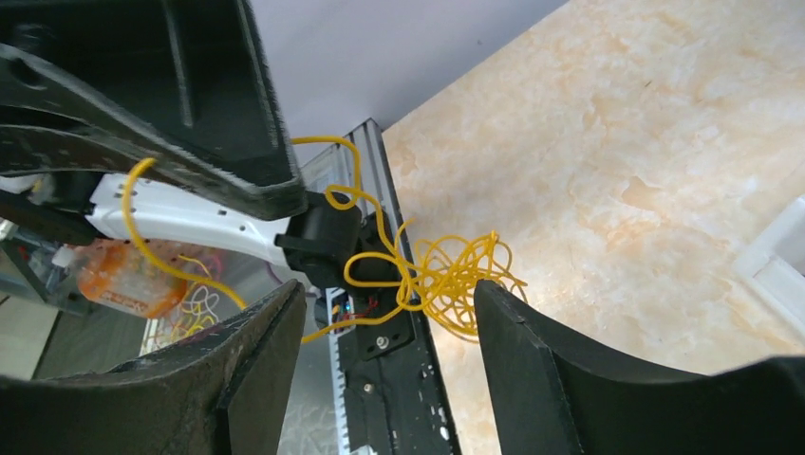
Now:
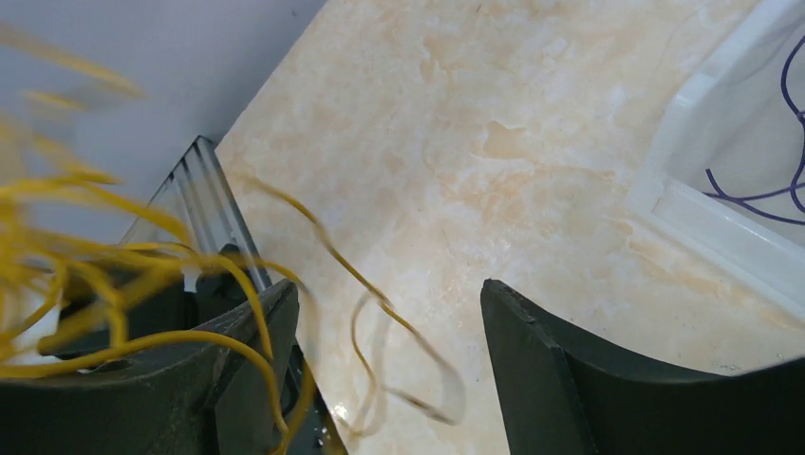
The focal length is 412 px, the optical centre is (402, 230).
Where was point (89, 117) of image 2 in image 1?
[303, 84]
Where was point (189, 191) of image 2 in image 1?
[352, 159]
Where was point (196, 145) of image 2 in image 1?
[365, 125]
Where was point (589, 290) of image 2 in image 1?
[681, 323]
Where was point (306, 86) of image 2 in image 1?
[476, 104]
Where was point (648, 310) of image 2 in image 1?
[727, 349]
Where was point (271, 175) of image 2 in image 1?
[428, 166]
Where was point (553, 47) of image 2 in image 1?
[705, 133]
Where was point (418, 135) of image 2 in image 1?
[567, 169]
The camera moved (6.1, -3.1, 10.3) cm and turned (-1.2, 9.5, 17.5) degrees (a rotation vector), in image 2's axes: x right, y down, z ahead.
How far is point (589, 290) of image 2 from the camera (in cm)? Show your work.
In image 1: (681, 323)
Lens distortion: small
With the camera's turn undone = (681, 323) rotated by (1.2, -9.5, -17.5) degrees = (603, 236)
Shift in y = 236 - 290 = -54 px
Pixels from centre = 236 - 230 = 6 px
Depth = (focal length * move down - pixels from centre * move ahead) / shift = (412 * (-3.1) - 6 * 10.3) / (-54) = (-1277.2 - 61.8) / (-54) = -1339 / (-54) = 24.8 cm
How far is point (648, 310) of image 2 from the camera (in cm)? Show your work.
In image 1: (727, 349)
Lens distortion: small
With the camera's turn undone = (727, 349) rotated by (1.2, -9.5, -17.5) degrees = (644, 246)
Shift in y = 246 - 310 = -64 px
Pixels from centre = 246 - 230 = 16 px
Depth = (focal length * move down - pixels from centre * move ahead) / shift = (412 * (-3.1) - 16 * 10.3) / (-64) = (-1277.2 - 164.8) / (-64) = -1442 / (-64) = 22.5 cm
